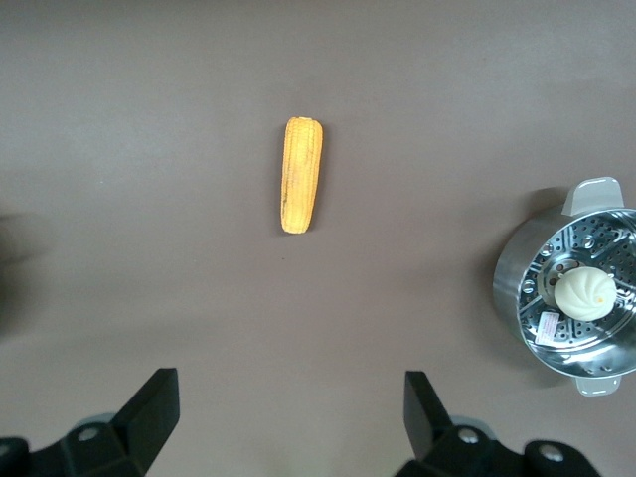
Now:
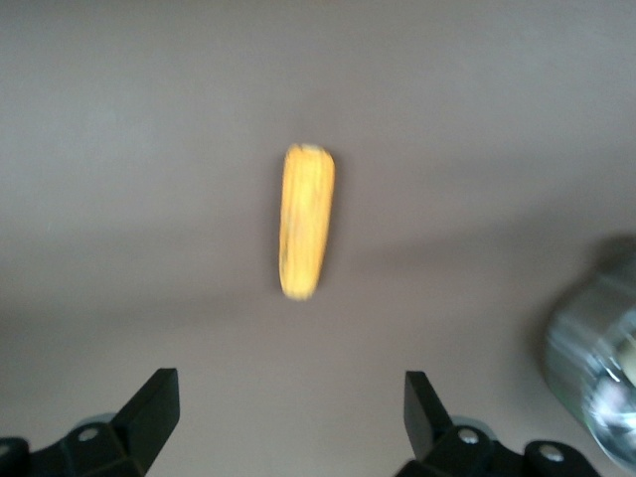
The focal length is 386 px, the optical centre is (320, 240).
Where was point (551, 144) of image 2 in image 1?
[487, 118]
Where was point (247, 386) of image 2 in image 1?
[254, 315]
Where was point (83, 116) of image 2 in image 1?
[135, 95]
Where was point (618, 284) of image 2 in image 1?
[542, 224]
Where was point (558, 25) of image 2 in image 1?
[487, 29]
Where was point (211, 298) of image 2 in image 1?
[226, 240]
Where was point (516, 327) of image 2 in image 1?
[468, 265]
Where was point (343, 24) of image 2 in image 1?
[329, 28]
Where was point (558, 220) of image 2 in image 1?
[497, 177]
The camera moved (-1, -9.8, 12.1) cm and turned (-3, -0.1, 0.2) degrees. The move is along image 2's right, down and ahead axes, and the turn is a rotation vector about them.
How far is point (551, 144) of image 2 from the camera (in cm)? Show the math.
Match in image 1: (487, 118)
Lens distortion: small
Without the rotation = (487, 118) rotated by (3, 0.1, -0.2) degrees = (490, 95)
Parallax in x = 490 - 551 = -61 px
Pixels from centre = 490 - 320 = 170 px
Depth = (focal length * move right - pixels from centre * move ahead) / parallax = (386 * (-1) - 170 * 12.1) / (-61) = (-386 - 2057) / (-61) = -2443 / (-61) = 40.0 cm
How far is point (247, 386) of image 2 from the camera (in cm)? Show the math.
Match in image 1: (254, 315)
Lens distortion: small
Without the rotation = (254, 315) rotated by (3, 0.1, -0.2) degrees = (255, 294)
Parallax in y = 294 - 386 = -92 px
Pixels from centre = 294 - 240 = 54 px
Depth = (focal length * move down - pixels from centre * move ahead) / parallax = (386 * (-9.8) - 54 * 12.1) / (-92) = (-3782.8 - 653.4) / (-92) = -4436.2 / (-92) = 48.2 cm
